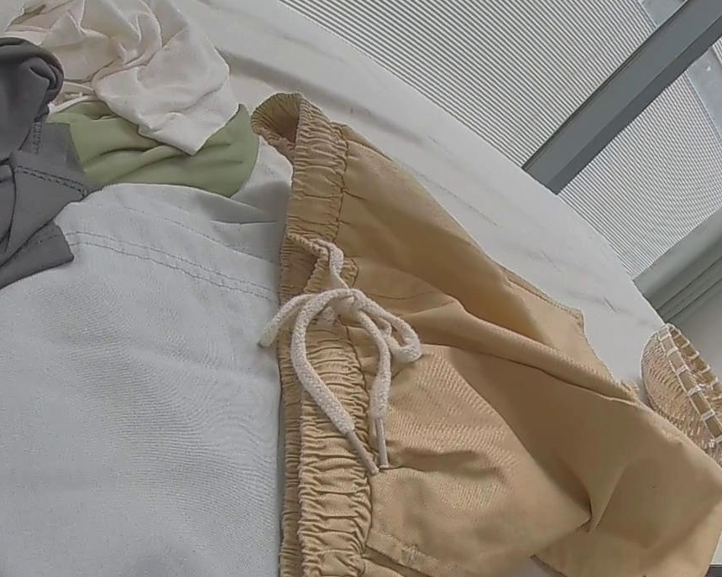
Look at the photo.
the depth at point (584, 454)? Answer in centimetres. Number only.
21
If you stretched a string from point (703, 541) straight to point (75, 158), how long would it be? Answer in centimetres. Number only.
47
Which is closer to the camera if you compare point (559, 527) and point (522, 250)?
point (559, 527)
